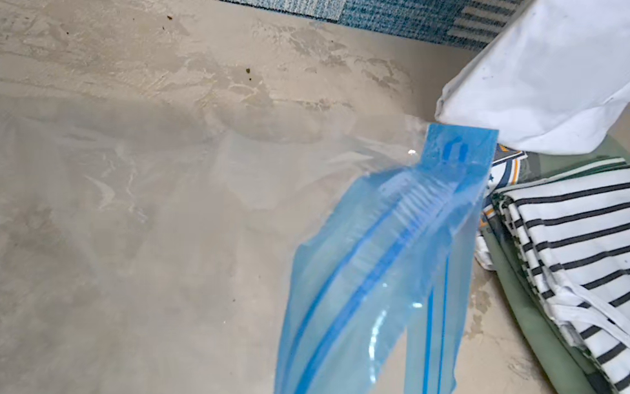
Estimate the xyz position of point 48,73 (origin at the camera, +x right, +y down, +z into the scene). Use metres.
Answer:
(-0.195, -0.083, 0.314)

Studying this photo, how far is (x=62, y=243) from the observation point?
253 millimetres

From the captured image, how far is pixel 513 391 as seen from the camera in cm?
31.7

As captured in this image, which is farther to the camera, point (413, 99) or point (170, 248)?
point (413, 99)

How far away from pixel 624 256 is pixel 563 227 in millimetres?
57

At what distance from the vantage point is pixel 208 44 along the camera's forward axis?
1.279ft

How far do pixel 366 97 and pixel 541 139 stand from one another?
6.07 inches

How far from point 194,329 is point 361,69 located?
0.980ft

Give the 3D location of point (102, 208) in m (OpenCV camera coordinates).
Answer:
(-0.139, 0.008, 0.275)

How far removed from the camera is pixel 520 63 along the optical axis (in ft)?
1.10

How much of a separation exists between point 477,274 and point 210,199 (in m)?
0.22

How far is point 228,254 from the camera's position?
29.0 cm

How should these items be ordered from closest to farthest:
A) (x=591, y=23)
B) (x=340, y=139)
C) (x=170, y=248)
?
(x=170, y=248)
(x=591, y=23)
(x=340, y=139)

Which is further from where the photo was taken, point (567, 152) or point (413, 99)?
point (413, 99)

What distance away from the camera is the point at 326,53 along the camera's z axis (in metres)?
0.44

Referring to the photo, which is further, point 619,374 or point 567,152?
point 567,152

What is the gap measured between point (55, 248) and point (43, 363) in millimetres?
65

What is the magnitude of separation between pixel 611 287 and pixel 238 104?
0.32m

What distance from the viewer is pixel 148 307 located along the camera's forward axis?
0.824 ft

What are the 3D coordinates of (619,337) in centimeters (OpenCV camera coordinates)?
(21.2, 9.4, 30.9)

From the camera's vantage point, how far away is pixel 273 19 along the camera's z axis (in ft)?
1.45

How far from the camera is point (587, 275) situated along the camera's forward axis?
338mm

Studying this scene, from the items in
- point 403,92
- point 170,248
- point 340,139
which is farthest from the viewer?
point 403,92
